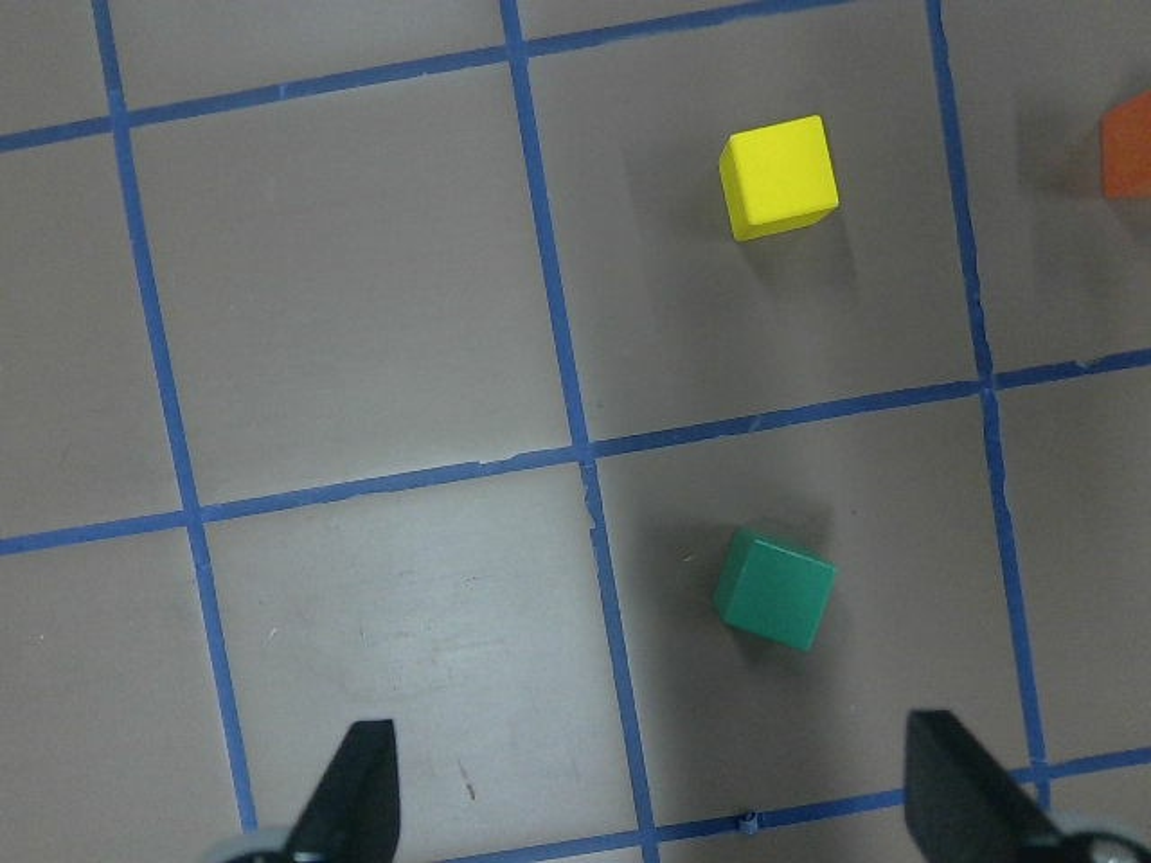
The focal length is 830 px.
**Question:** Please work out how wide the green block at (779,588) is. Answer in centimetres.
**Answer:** 6.1 cm

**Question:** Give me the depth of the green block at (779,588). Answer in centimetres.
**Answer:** 44.8 cm

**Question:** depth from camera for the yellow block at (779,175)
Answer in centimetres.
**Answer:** 44.0 cm

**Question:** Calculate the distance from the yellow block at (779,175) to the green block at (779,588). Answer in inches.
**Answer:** 8.7 in

